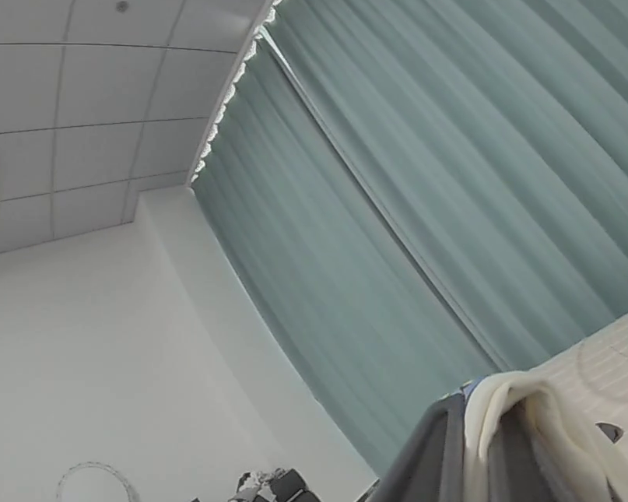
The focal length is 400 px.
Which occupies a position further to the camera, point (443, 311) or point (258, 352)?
point (258, 352)

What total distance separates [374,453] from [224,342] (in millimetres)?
1323

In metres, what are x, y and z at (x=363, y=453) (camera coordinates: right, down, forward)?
(0.291, 1.500, 2.904)

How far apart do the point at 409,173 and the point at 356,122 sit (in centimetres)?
42.7

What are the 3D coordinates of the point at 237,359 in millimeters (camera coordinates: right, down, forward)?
(-568, 779, 3031)

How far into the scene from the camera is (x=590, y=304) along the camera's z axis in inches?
55.44

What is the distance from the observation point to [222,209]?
3.332 m

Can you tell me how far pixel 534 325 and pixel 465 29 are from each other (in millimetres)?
1382

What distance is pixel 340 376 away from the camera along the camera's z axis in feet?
9.146

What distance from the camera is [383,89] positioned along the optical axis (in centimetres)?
189.9

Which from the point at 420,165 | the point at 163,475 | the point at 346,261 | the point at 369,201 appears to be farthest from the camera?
the point at 163,475

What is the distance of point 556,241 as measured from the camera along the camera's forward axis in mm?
1453

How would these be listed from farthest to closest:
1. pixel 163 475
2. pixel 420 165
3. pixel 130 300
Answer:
pixel 130 300
pixel 163 475
pixel 420 165

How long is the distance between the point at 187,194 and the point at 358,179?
77.69 inches

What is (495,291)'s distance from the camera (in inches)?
68.19

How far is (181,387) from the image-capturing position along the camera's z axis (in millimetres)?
3109

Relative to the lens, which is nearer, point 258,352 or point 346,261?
point 346,261

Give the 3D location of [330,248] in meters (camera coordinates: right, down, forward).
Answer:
(0.096, -0.013, 2.482)

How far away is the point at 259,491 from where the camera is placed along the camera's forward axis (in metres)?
2.571

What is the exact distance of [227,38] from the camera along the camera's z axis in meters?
2.495

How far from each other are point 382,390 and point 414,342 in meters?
0.508

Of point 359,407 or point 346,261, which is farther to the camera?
point 359,407

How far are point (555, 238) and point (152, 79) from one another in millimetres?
2510
